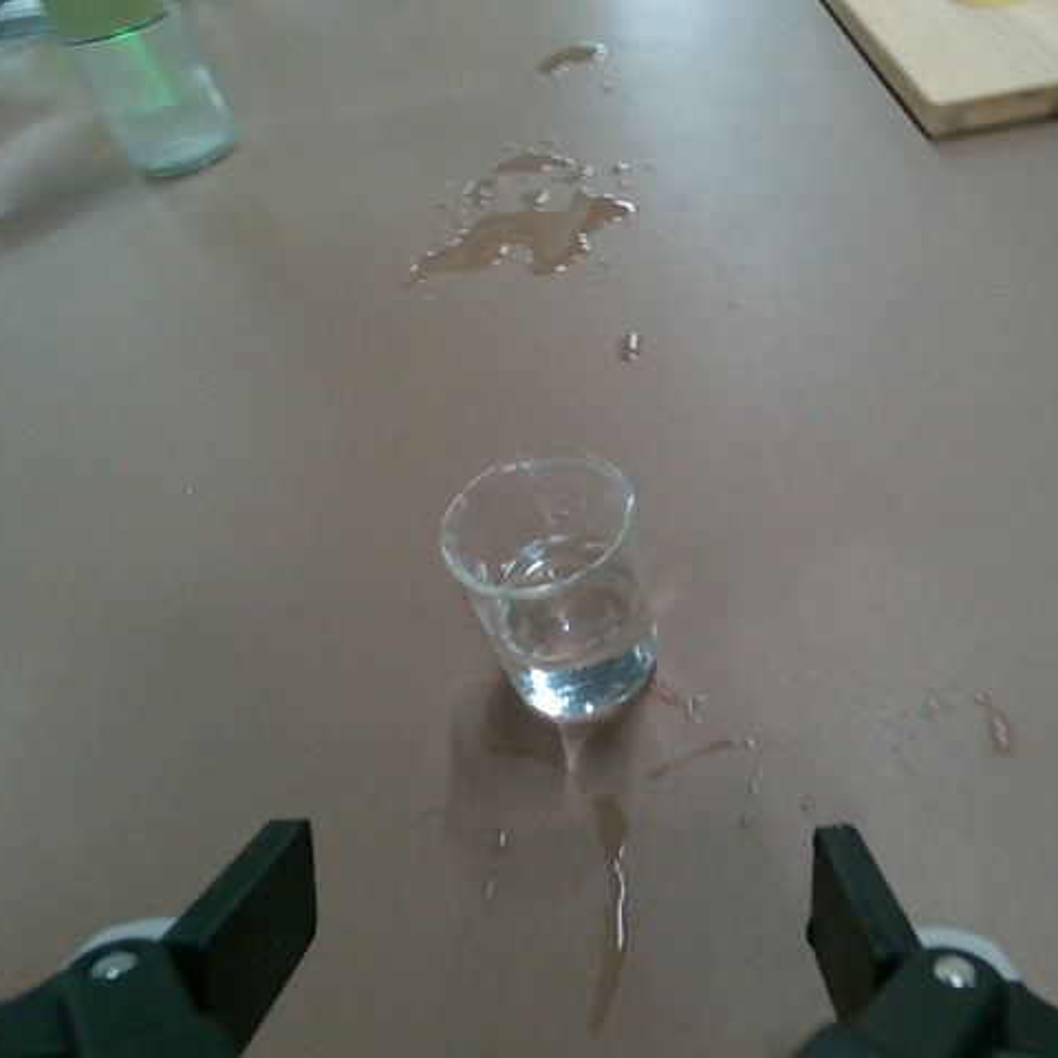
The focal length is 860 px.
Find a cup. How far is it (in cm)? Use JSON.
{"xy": [536, 534], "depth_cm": 28.4}
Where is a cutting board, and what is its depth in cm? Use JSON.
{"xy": [970, 65], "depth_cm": 44.1}
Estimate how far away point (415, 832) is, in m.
0.220
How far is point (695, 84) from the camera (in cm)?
52.7
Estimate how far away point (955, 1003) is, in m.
0.098
